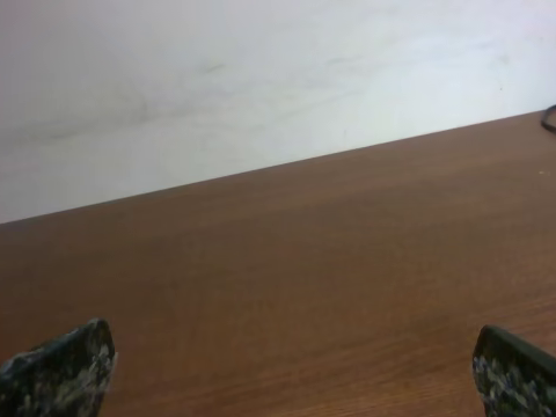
What is the true 3D distance from the spot at 422,102 to the spot at 454,168? No need to be exact.

Straight-line distance, the spot at 422,102 to the spot at 454,168: 148 millimetres.

What is the true 3D distance from the spot at 390,385 to the spot at 111,79? No need to be exact.

Straight-line distance, the spot at 390,385 to the spot at 111,79: 530 millimetres.

What is the true 3D distance from the spot at 228,150 to the spot at 200,291? No need to be exact.

Straight-line distance, the spot at 228,150 to the spot at 200,291: 287 millimetres.

Which is nearer to the camera, would you say: the spot at 111,79 or the spot at 200,291?

Of the spot at 200,291 and the spot at 111,79, the one nearer the lens is the spot at 200,291.

Which one is more in the foreground, the spot at 454,168 or the spot at 228,150?

From the camera's viewpoint, the closer of the spot at 454,168 and the spot at 228,150 is the spot at 454,168.

Which of these two is further from the camera: the spot at 390,385, the spot at 57,81?

For the spot at 390,385 versus the spot at 57,81, the deeper object is the spot at 57,81.

What's the camera depth reading for the spot at 422,102? No need to be exact.

Measured from the camera, the spot at 422,102 is 593 millimetres away.

